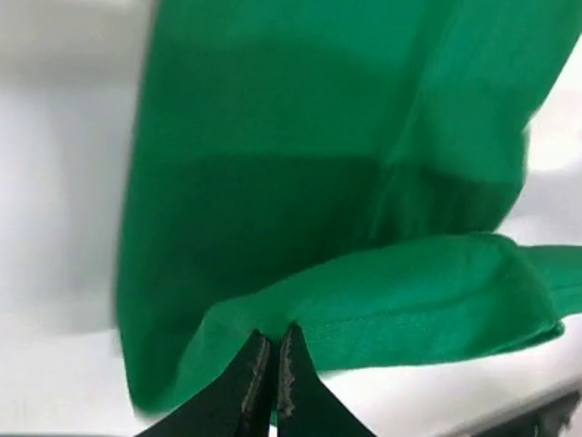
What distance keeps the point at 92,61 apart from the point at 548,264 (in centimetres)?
18.1

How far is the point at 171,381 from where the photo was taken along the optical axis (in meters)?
0.229

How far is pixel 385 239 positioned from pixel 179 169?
113 millimetres

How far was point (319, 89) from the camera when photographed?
0.728ft

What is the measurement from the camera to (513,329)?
187 mm

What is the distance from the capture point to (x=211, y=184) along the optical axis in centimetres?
21.5

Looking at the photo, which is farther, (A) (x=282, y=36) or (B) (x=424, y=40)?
(B) (x=424, y=40)

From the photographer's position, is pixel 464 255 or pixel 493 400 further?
pixel 493 400

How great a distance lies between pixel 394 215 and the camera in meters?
0.273

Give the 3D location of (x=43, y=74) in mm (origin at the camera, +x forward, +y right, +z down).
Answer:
(170, -70, -41)

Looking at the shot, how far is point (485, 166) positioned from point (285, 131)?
123mm

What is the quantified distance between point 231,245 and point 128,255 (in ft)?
0.135

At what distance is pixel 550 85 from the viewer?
0.301 m

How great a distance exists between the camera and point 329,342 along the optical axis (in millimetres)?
164

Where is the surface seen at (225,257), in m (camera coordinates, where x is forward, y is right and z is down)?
(0.234, -0.026, 0.016)

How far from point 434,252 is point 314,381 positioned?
101 millimetres

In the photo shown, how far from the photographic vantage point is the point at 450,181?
0.928 ft

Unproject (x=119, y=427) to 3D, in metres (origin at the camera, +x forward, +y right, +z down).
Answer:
(0.258, -0.078, 0.095)

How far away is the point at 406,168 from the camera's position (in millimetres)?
266

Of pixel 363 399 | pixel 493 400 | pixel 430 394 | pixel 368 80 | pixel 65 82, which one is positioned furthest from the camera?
pixel 493 400

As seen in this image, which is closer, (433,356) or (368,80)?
(433,356)

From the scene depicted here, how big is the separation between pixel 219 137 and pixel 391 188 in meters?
0.093

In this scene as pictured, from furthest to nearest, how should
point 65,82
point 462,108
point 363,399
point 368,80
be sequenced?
point 363,399 > point 462,108 > point 368,80 > point 65,82
